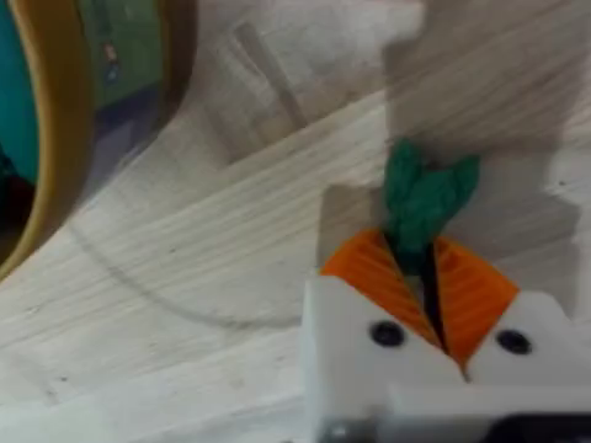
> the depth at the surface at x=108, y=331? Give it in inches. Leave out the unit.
10.1
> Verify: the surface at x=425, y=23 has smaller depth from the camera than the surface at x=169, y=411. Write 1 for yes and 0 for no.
1
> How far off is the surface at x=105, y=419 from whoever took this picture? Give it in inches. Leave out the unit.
11.6
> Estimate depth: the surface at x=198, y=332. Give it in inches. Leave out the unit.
9.7
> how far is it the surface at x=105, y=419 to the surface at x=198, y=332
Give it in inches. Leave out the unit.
4.4
